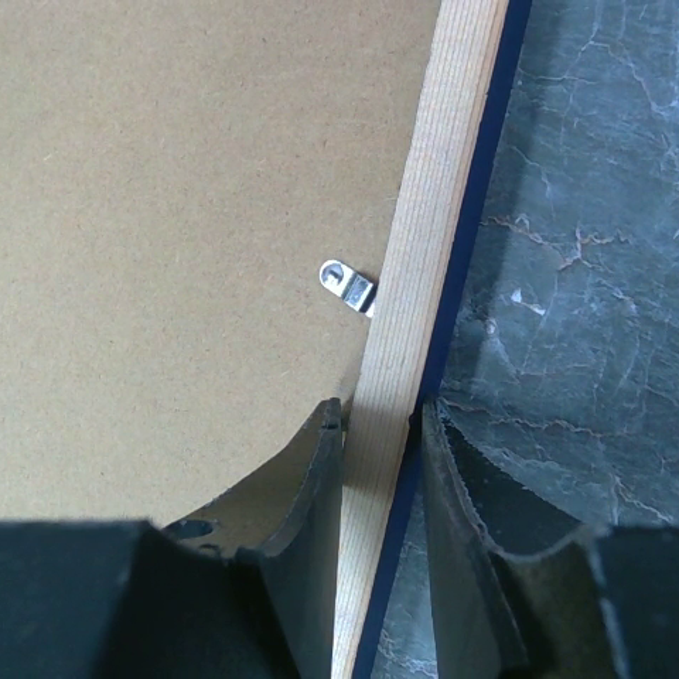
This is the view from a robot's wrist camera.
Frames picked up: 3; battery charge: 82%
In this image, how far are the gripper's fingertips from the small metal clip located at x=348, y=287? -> 3.2 cm
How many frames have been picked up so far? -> 3 frames
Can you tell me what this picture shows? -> A dark two-fingered gripper is positioned around the wooden edge of a flat brown board with a small metal clip, resting over a blue-grey marbled surface.
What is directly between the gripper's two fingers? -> A light wooden strip with a dark blue edge.
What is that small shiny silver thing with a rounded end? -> It is a small metal clip or tab.
